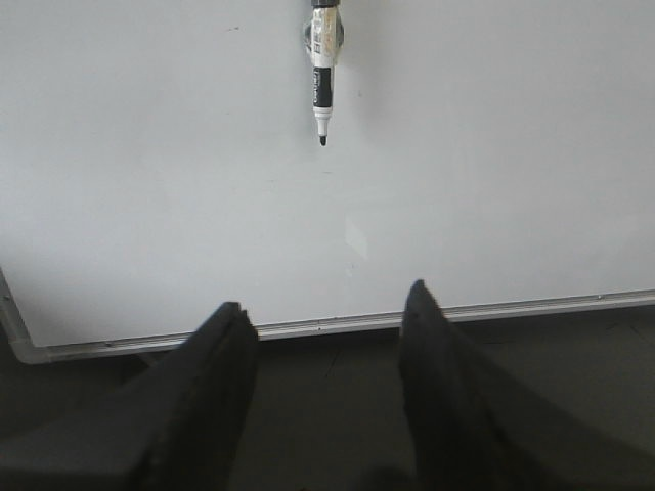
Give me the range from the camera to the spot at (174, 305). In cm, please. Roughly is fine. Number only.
47
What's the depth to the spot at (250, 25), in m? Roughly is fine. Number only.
0.36
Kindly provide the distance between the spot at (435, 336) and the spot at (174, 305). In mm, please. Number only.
413
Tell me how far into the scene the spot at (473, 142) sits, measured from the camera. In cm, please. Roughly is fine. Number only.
42
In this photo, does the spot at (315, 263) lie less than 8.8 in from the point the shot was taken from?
nope
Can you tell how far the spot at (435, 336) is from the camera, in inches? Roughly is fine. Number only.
4
